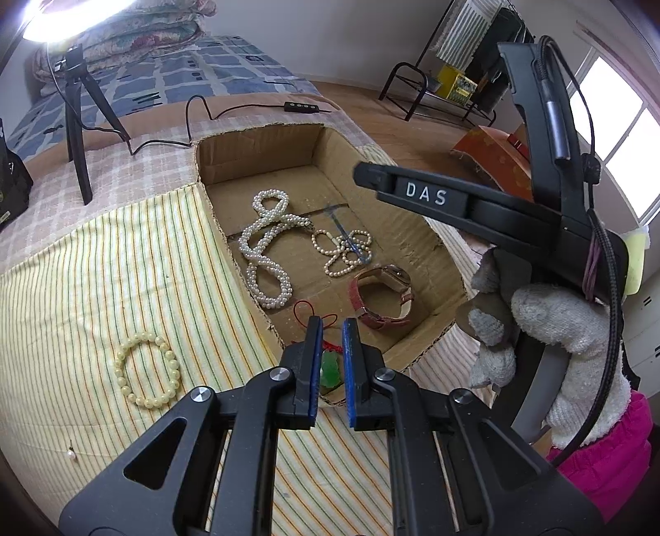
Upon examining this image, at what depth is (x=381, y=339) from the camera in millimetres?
218

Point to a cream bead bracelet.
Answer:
(146, 371)

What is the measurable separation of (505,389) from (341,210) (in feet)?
0.806

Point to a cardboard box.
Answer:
(411, 218)

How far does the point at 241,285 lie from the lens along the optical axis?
166mm

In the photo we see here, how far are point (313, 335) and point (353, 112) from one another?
59.66 inches

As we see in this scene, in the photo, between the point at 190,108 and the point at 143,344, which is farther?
the point at 190,108

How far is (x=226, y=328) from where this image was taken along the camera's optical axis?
18.6cm

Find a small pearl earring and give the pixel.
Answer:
(72,454)

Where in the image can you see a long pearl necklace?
[264,247]

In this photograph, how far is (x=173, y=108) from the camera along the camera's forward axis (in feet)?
1.089

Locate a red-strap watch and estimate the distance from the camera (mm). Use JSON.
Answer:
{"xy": [382, 297], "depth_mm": 238}

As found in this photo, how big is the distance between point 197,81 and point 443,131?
6.126ft

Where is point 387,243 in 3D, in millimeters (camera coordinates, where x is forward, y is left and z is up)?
(274, -62, 18)

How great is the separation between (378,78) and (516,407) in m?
2.267

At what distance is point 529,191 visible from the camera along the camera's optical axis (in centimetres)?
107.9

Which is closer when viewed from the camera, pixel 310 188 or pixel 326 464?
pixel 326 464

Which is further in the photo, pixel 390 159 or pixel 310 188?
pixel 390 159

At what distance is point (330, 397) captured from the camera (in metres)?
0.160

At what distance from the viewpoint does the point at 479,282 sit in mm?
118

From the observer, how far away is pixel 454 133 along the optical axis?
182.4cm

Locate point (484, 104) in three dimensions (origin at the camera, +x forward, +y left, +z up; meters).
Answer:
(1.707, -1.419, 1.444)

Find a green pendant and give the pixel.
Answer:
(327, 367)
